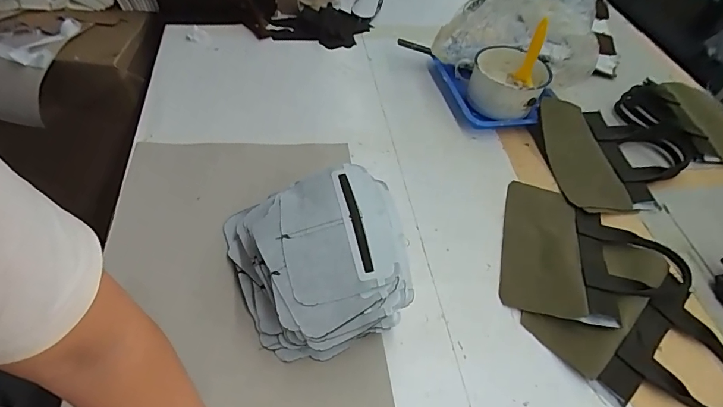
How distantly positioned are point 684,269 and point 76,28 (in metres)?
1.204

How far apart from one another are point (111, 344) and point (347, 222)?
0.280m

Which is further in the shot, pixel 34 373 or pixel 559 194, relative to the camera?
pixel 559 194

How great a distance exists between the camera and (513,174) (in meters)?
0.733

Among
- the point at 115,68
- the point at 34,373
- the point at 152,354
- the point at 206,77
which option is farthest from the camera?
the point at 206,77

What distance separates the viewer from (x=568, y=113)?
0.750m

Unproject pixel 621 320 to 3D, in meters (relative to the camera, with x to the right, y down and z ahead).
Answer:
(0.340, 0.153, 0.551)

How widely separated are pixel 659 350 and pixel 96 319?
25.46 inches

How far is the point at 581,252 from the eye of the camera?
0.627 meters

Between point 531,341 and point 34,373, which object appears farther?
point 531,341

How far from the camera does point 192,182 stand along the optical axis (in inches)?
26.00

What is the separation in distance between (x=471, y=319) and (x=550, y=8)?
0.560 meters

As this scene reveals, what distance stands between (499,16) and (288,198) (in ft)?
1.745

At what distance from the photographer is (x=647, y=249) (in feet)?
2.062

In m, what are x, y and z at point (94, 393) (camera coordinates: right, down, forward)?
(-0.198, 0.141, 0.300)

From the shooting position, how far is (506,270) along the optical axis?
1.986 feet

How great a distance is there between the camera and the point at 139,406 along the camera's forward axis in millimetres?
315

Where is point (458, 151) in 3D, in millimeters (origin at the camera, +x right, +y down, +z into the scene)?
(184, -99, 794)

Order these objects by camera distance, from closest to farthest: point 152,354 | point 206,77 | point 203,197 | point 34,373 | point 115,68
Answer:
point 34,373, point 152,354, point 203,197, point 115,68, point 206,77

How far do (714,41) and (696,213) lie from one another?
4.519ft

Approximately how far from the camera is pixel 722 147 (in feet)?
2.571

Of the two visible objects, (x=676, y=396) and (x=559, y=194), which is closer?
(x=676, y=396)

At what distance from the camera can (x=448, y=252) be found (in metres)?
0.628
